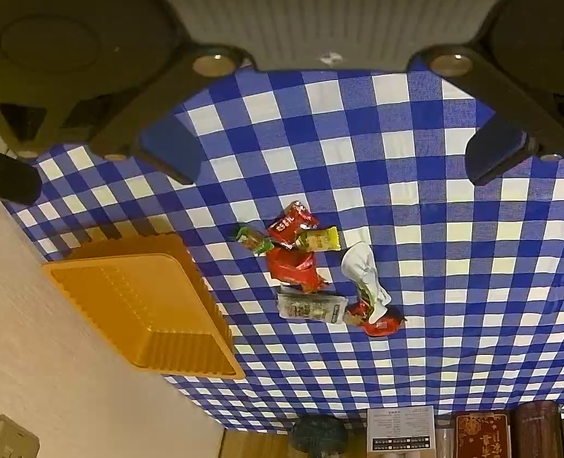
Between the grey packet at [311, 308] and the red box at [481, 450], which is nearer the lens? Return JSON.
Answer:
{"result": "grey packet"}
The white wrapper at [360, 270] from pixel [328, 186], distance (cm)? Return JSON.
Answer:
{"result_cm": 11}
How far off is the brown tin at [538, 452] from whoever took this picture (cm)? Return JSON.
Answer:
{"result_cm": 56}
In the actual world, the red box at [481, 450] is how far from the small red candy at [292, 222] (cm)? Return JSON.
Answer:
{"result_cm": 59}
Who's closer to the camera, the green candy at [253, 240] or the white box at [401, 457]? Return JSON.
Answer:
{"result": "green candy"}
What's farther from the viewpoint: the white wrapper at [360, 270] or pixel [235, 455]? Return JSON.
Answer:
{"result": "pixel [235, 455]"}
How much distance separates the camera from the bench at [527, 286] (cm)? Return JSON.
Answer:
{"result_cm": 43}
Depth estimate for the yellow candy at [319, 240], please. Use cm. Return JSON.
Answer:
{"result_cm": 43}
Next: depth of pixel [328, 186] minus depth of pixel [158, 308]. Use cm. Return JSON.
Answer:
{"result_cm": -21}
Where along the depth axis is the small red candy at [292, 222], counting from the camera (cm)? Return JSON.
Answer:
{"result_cm": 42}
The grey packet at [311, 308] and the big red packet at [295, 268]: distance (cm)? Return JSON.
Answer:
{"result_cm": 8}
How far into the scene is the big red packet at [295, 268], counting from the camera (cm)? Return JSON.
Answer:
{"result_cm": 44}
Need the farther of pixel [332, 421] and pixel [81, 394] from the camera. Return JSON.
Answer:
{"result": "pixel [332, 421]"}
